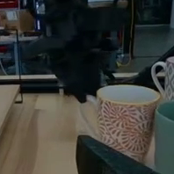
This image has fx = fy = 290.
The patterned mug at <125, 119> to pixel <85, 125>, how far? 181 millimetres
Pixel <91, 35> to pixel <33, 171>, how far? 218 millimetres
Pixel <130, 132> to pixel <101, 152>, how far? 327 millimetres
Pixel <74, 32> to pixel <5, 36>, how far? 2700 millimetres
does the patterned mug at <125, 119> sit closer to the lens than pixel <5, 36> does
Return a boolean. true
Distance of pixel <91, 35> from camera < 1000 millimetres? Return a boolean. true
